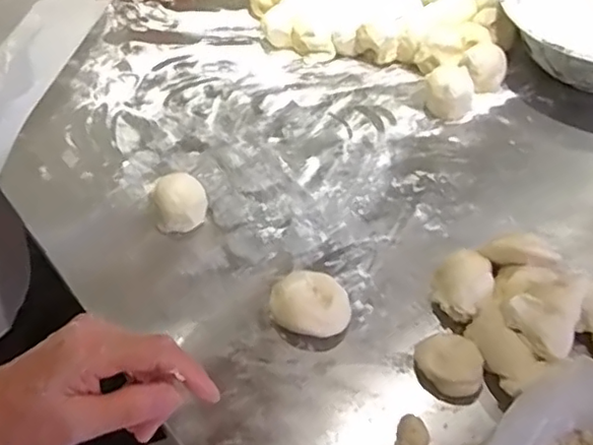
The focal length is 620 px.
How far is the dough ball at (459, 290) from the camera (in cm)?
55.1
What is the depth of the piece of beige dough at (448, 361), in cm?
50.9
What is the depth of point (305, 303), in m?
0.533
